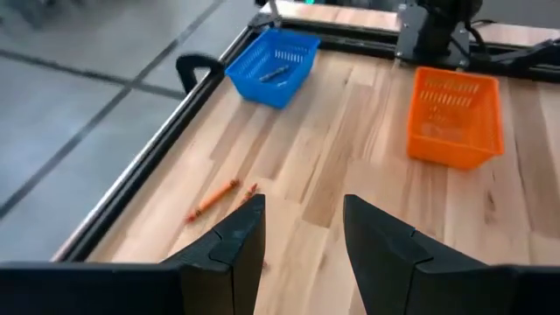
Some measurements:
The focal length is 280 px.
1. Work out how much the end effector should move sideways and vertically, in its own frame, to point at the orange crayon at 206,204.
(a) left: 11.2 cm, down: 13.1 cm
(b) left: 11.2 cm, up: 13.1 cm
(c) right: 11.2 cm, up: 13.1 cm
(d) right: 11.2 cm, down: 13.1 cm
(a) left: 11.2 cm, down: 13.1 cm
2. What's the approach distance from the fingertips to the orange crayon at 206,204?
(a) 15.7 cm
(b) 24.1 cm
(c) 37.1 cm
(b) 24.1 cm
